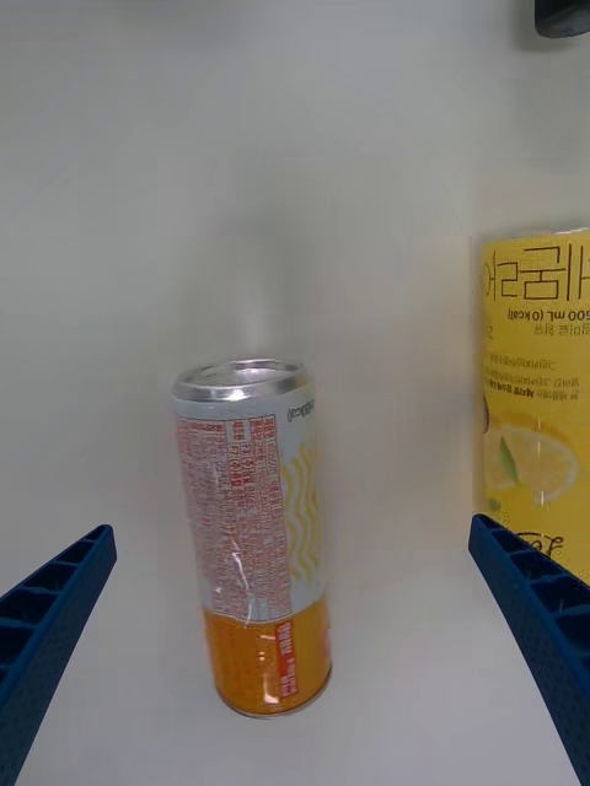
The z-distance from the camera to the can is 6.5 inches.
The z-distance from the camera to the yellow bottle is 7.4 inches.
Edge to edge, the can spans 1.8 inches.
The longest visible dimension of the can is 5.5 inches.
